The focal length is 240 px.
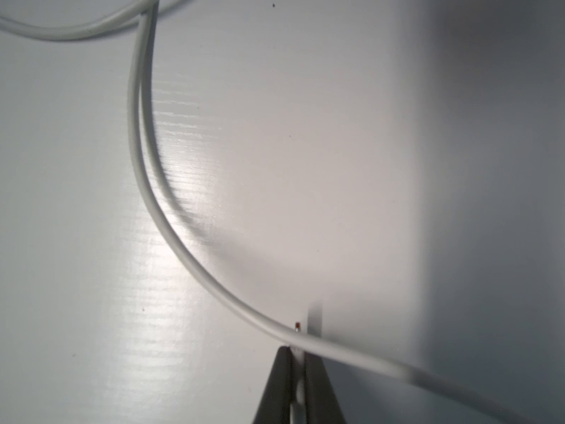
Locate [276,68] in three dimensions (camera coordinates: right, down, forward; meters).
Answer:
(-0.003, -0.068, 0.124)

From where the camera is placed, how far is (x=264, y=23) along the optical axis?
0.128m

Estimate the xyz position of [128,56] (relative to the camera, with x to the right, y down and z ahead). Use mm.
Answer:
(-80, -75, 130)

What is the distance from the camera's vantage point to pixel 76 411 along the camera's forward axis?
104 mm

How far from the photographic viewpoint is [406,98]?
0.119 metres

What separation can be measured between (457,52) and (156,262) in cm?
17.8

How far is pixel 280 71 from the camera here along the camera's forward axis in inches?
4.88

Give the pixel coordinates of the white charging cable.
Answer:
(135,147)

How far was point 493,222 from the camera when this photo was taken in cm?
10.8

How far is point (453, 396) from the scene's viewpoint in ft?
0.319

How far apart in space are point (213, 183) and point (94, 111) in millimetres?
71

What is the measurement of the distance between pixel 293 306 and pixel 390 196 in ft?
0.216

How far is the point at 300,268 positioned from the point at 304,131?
0.062 metres

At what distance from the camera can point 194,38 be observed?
12.9 centimetres

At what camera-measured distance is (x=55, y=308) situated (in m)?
0.111
